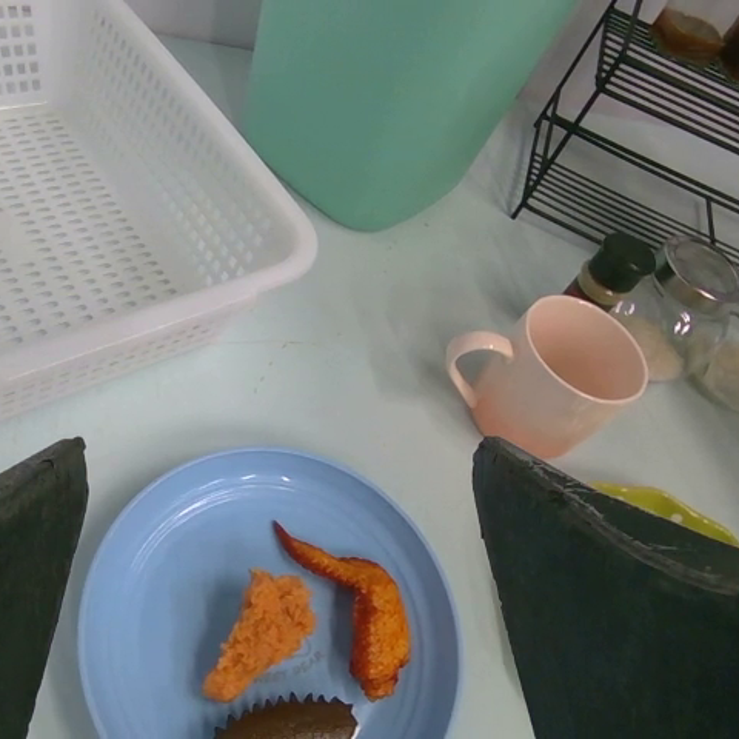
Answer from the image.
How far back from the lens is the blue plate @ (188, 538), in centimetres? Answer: Roughly 36.8 centimetres.
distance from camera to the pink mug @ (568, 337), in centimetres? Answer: I'd say 46.0 centimetres.
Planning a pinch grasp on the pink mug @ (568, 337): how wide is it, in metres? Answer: Maybe 0.117 metres.
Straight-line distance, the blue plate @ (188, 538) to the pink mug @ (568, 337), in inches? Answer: roughly 11.5 inches
